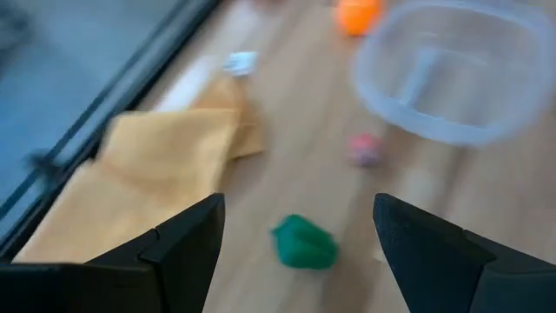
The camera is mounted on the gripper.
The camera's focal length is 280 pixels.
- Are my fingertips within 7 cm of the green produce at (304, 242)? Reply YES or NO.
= NO.
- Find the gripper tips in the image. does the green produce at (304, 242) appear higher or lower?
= Lower.
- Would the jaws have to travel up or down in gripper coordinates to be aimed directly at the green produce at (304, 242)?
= Down.
